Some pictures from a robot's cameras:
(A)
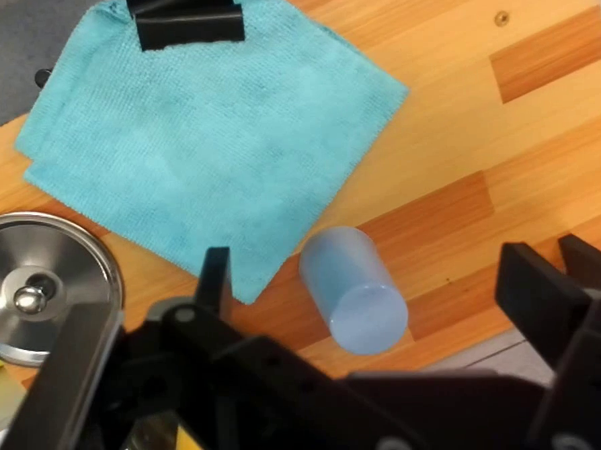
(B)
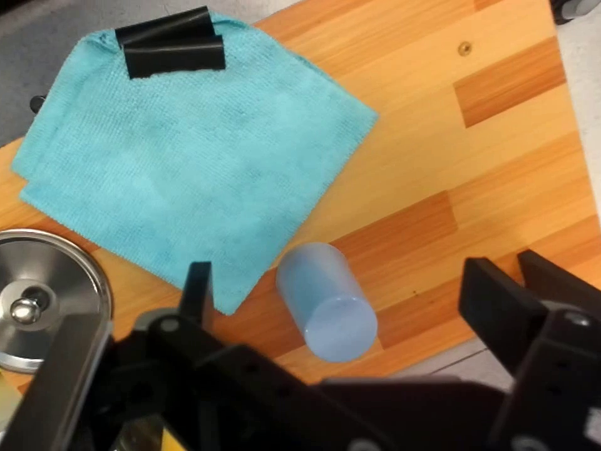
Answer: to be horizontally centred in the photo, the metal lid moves right.
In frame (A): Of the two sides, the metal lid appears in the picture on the left.
